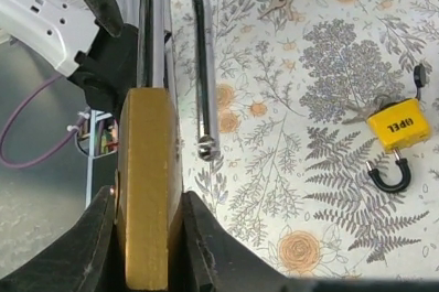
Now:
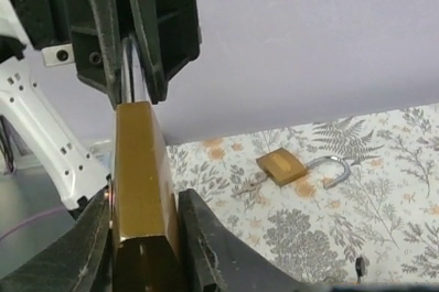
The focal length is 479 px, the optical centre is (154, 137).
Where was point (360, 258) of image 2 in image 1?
[419, 65]
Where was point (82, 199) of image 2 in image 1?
[73, 58]
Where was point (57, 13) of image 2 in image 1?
moved
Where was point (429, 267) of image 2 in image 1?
out of view
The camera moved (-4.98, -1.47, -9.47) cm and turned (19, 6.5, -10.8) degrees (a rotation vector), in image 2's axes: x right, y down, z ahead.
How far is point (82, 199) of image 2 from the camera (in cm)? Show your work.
Same point in image 1: (73, 58)
Lens distortion: small
Corrected for the turn = (73, 58) rotated by (-19, -6.5, 10.8) degrees = (18, 198)
Parallax in x = 18 − 82 = -64 px
Pixels from centre = 18 − 154 = -136 px
Depth = (focal length × move right − pixels from centre × move ahead) ÷ parallax = (479 × (-4.98) − (-136) × (-9.47)) ÷ (-64) = (-2385.42 − 1287.92) ÷ (-64) = -3673.34 ÷ (-64) = 57.4 cm
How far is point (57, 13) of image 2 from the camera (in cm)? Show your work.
Same point in image 1: it moved, so can't triangulate
Depth ≈ 23.1 cm
